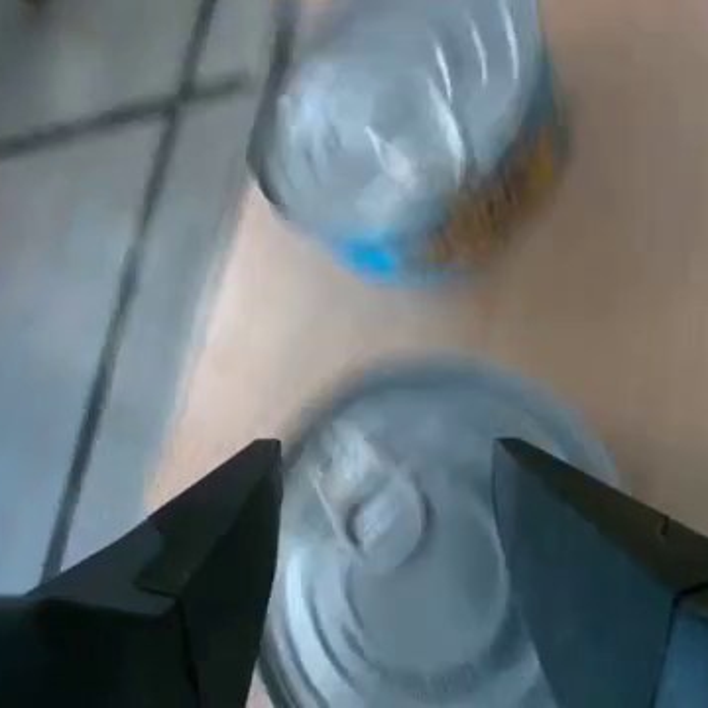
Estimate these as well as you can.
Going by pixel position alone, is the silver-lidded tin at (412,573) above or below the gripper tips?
Below.
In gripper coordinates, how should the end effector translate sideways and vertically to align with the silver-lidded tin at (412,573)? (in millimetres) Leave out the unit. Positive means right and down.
[5, 28]
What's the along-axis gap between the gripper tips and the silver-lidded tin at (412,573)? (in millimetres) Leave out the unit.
8
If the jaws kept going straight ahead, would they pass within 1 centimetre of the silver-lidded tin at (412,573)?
No.
